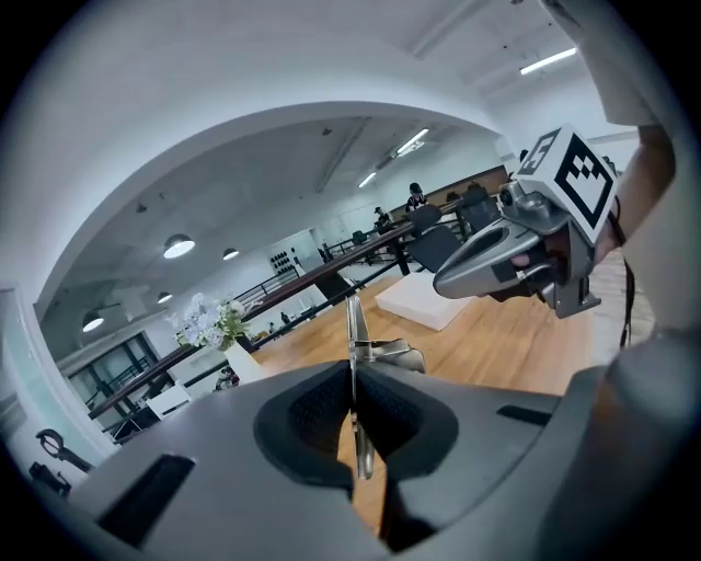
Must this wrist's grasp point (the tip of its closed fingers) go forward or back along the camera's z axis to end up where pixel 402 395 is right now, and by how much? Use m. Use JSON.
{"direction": "back", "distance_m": 0.048}

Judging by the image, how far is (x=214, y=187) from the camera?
2.697 meters

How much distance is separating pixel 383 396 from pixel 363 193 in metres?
7.081

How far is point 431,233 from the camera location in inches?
41.50

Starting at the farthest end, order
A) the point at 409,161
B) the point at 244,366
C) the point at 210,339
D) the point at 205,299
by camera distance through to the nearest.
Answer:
the point at 409,161, the point at 244,366, the point at 205,299, the point at 210,339

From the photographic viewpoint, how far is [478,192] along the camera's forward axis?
1431mm

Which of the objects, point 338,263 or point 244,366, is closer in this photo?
point 244,366

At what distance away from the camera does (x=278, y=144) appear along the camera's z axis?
258.0 centimetres

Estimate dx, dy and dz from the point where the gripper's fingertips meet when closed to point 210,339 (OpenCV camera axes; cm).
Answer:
(-30.5, 7.5, 17.8)

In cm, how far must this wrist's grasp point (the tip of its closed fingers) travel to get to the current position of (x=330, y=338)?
57.7

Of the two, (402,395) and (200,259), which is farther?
(200,259)

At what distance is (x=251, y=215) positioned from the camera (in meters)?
4.698

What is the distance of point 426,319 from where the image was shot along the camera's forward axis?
45.5 centimetres

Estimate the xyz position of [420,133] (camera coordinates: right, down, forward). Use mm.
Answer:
(1837, -3735, 3161)

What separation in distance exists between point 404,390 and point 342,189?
681.0cm

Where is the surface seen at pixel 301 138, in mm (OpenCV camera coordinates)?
(-943, -2922, 2722)

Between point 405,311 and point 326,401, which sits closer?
point 326,401

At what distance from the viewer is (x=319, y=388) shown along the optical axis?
0.238 feet

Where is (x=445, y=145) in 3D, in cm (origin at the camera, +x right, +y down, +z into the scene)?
(287.7, -398.6, 363.4)

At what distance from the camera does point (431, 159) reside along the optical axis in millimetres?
4207

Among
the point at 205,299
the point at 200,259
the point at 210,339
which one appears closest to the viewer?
the point at 210,339

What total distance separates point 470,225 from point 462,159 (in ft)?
13.406

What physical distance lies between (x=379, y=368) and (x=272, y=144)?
3.882 m

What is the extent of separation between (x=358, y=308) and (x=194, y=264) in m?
6.131

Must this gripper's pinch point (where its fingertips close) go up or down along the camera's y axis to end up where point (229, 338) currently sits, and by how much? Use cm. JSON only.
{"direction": "down", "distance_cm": 10.2}

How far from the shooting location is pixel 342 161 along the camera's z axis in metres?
4.219

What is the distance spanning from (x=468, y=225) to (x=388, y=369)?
2.310 m
